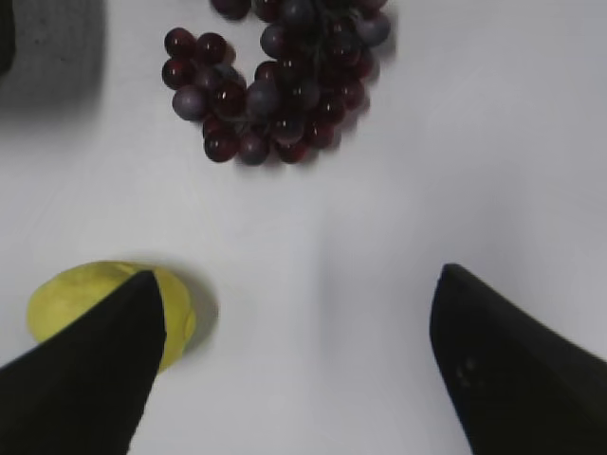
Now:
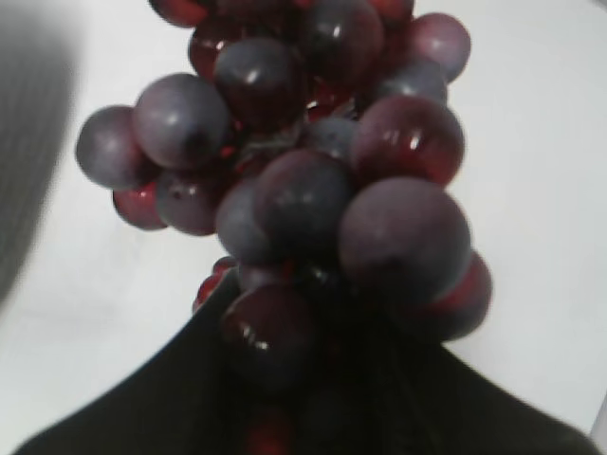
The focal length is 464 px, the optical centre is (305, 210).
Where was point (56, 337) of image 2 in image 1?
[155, 88]
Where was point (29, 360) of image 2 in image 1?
[141, 118]
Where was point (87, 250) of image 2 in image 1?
out of view
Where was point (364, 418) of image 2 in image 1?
on the gripper
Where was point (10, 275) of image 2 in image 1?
[91, 46]
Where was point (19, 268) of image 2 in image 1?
[95, 37]
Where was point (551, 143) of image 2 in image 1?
out of view
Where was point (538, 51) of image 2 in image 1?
out of view
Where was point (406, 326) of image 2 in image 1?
on the gripper
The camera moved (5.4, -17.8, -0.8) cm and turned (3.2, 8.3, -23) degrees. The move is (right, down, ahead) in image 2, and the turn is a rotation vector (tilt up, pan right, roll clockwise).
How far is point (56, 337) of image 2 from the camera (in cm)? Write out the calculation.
Same point in image 1: (155, 88)
Lens distortion: small
Without the rotation = (155, 88) rotated by (-3.2, -8.3, 23) degrees = (140, 45)
Disparity in y = 45 - 337 = -292 px
Pixels from centre = 45 - 210 = -165 px
Depth = (focal length * move down - pixels from centre * move ahead) / disparity = (464 * (-17.8) - (-165) * (-0.8)) / (-292) = (-8259.2 - 132) / (-292) = -8391.2 / (-292) = 28.7 cm
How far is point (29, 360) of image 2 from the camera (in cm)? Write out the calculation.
Same point in image 1: (141, 118)
Lens distortion: small
Without the rotation = (141, 118) rotated by (-3.2, -8.3, 23) degrees = (113, 67)
Disparity in y = 67 - 360 = -293 px
Pixels from centre = 67 - 210 = -143 px
Depth = (focal length * move down - pixels from centre * move ahead) / disparity = (464 * (-17.8) - (-143) * (-0.8)) / (-293) = (-8259.2 - 114.4) / (-293) = -8373.6 / (-293) = 28.6 cm
